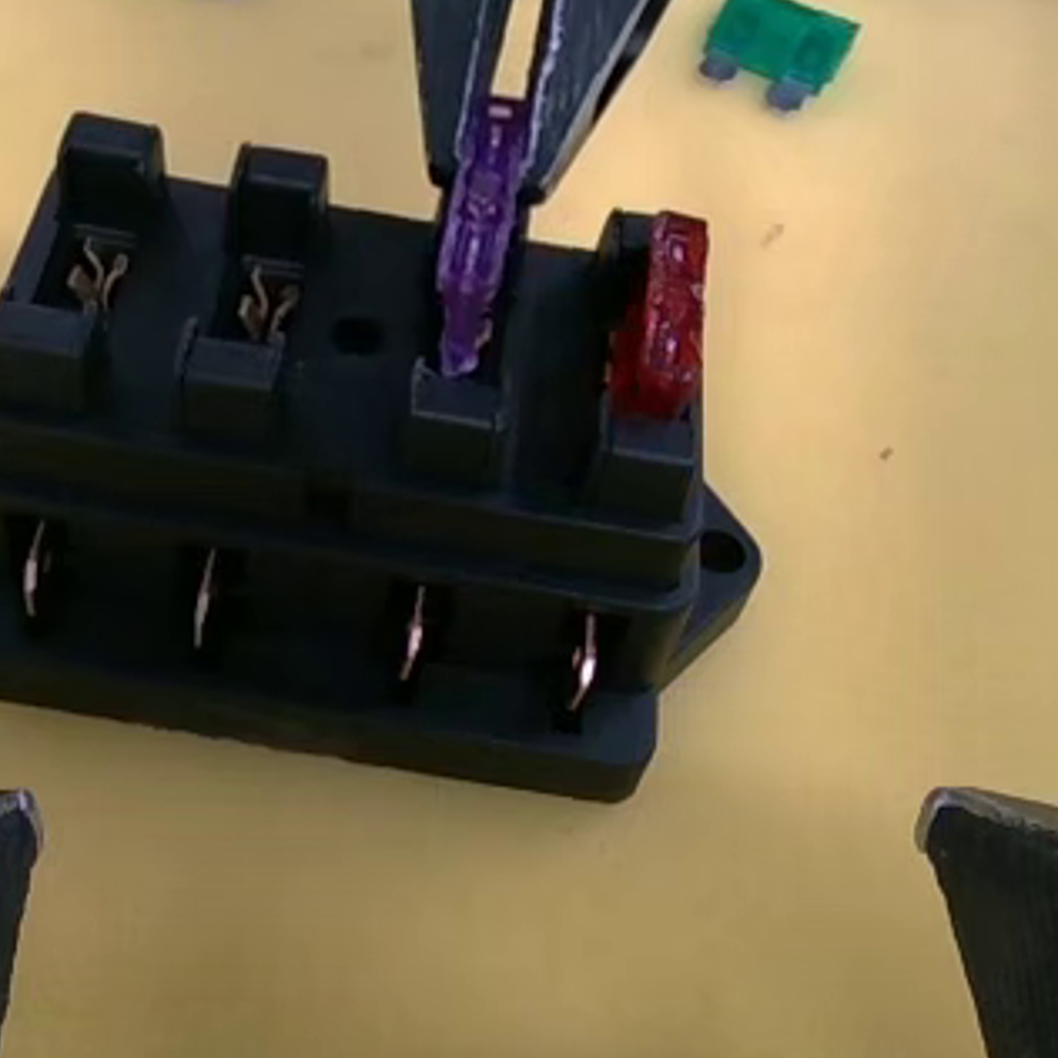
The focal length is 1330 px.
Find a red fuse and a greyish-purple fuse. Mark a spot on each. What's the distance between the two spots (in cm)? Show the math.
Red fuse: at (661, 316), depth ≈ 11.1 cm
Greyish-purple fuse: at (480, 239), depth ≈ 11.0 cm
Difference in the image plane ≈ 1.6 cm
Depth difference = 11.1 - 11.0 = 0.1 cm
Total distance = √(difference in the image plane² + depth difference²) = √(1.6² + 0.1²) = 1.6 cm
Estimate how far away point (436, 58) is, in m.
0.107
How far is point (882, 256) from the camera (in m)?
0.168
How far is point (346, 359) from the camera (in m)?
0.118
